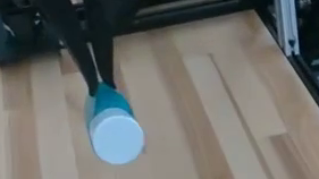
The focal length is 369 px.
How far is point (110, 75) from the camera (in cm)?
22.0
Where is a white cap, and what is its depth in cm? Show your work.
Location: (117, 139)
Endpoints: (95, 117), (135, 156)
Size in the image = √((135 - 95)² + (156 - 117)²) = 56 px
Physical size ≈ 2.5 cm
Depth = focal length · physical size / size in the image = 369 · 2.5 / 56 = 16.5 cm
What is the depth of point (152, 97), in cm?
50.3
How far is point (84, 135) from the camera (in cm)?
47.8
